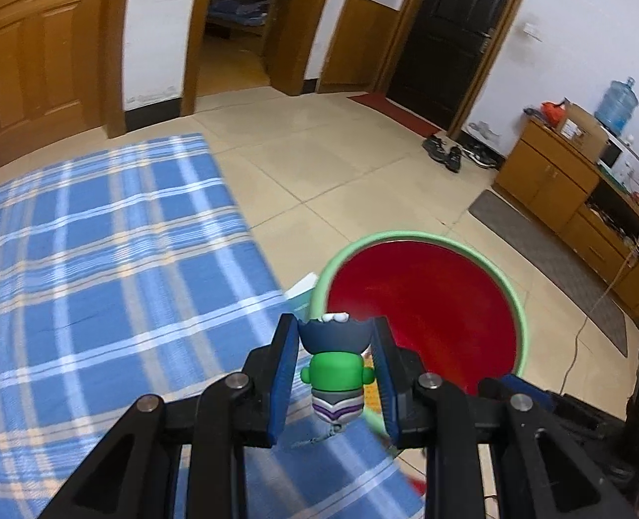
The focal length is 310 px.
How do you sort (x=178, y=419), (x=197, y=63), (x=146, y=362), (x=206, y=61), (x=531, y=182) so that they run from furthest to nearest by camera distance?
(x=206, y=61) → (x=531, y=182) → (x=197, y=63) → (x=146, y=362) → (x=178, y=419)

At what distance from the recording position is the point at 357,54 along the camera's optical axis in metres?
2.109

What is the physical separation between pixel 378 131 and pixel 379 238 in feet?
6.041

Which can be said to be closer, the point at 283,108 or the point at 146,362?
the point at 146,362

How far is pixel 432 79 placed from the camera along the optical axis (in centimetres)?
222.5

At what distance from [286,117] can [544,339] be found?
1.844 meters

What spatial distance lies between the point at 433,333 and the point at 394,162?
1.419 meters

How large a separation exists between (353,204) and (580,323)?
135.0 centimetres

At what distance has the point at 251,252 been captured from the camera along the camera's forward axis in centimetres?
25.6

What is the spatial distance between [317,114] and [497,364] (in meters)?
1.936

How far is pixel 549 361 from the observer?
934 mm

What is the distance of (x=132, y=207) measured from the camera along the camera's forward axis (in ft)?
0.838

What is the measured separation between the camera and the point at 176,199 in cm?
27.6

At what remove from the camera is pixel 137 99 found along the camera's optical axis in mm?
1205

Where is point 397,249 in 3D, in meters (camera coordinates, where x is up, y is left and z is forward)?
(0.012, -0.094, 0.361)

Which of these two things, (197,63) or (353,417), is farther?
(197,63)

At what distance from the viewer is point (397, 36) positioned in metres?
2.109

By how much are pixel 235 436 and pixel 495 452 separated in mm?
69

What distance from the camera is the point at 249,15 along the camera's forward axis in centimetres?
279.0

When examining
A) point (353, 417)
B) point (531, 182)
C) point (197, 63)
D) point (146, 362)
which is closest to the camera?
point (353, 417)

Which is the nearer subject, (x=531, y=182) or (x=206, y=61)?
(x=531, y=182)

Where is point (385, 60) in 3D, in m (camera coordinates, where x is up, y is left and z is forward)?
(1.824, -0.582, 2.314)

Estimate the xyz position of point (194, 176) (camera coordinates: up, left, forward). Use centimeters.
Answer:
(8.9, 13.8, 30.4)
